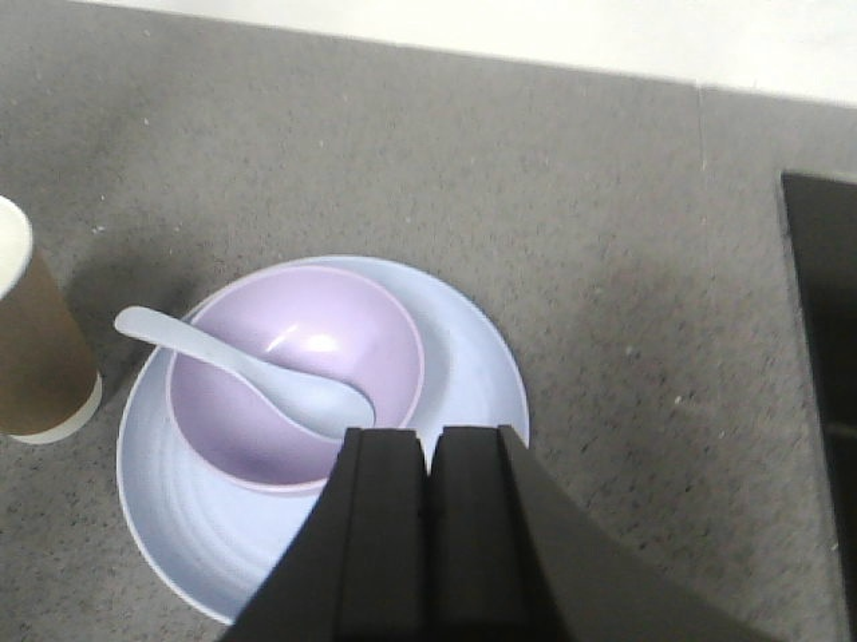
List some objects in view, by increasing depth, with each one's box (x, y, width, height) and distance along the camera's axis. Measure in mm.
light blue plate: [116, 257, 413, 366]; 339 mm
brown cup: [0, 197, 102, 247]; 349 mm
purple bowl: [166, 263, 258, 229]; 400 mm

